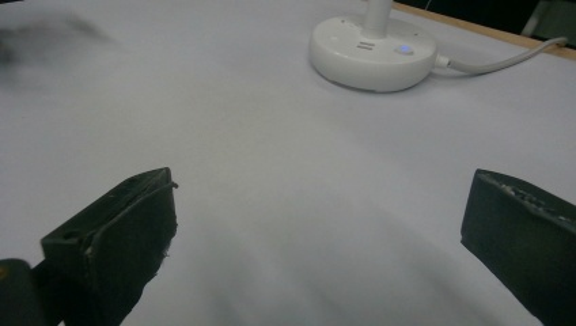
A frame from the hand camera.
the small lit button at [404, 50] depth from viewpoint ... 24.9 cm
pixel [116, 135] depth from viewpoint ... 21.4 cm
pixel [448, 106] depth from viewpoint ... 24.9 cm
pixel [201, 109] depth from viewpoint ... 23.9 cm
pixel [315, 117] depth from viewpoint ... 23.4 cm
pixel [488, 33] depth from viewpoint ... 41.7 cm
